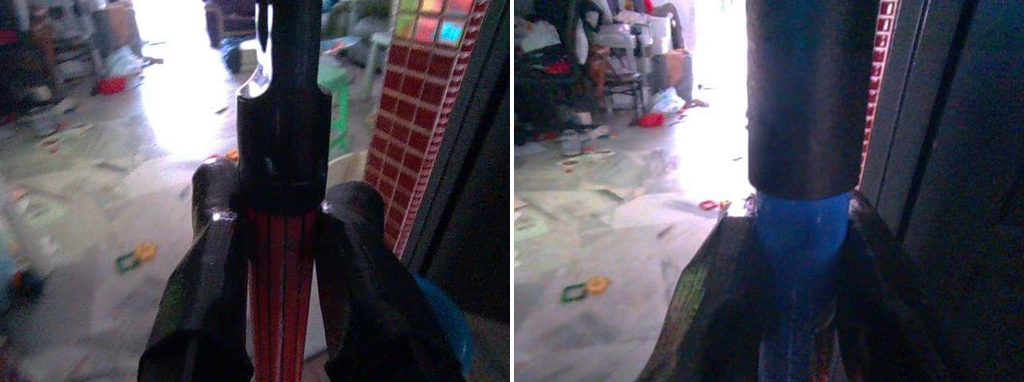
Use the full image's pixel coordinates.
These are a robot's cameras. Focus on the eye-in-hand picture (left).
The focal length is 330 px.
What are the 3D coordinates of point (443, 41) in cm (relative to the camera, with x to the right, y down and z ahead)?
(32.3, -25.3, 56.2)

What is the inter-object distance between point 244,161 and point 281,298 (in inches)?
1.88

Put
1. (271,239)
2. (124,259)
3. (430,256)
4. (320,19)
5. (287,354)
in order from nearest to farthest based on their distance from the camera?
(320,19)
(271,239)
(287,354)
(430,256)
(124,259)

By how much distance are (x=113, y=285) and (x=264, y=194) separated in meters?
1.091

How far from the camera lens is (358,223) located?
0.079 meters

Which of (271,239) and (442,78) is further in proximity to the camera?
(442,78)

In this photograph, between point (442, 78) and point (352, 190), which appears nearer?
point (352, 190)

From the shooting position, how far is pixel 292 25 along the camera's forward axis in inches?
2.54

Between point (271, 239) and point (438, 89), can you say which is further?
point (438, 89)

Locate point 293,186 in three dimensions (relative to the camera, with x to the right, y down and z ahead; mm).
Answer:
(9, 0, 78)

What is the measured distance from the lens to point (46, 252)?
106.5cm

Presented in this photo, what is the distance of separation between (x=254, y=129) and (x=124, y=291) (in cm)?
107.0

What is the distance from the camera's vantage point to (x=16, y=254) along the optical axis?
1.065 m

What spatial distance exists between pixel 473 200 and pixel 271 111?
0.825 metres

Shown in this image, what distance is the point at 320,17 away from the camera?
0.214 ft

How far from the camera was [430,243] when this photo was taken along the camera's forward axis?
83.3cm

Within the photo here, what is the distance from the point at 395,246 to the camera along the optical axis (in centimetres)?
80.5

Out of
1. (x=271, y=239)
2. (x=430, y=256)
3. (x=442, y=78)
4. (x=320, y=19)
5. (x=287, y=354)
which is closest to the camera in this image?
(x=320, y=19)

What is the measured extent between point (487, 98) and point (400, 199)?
10.17 inches

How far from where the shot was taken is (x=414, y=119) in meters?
0.659

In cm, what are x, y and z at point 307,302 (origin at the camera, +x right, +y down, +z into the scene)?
(1.6, 3.8, 10.7)

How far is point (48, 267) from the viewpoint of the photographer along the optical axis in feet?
3.449

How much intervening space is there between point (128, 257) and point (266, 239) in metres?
1.140
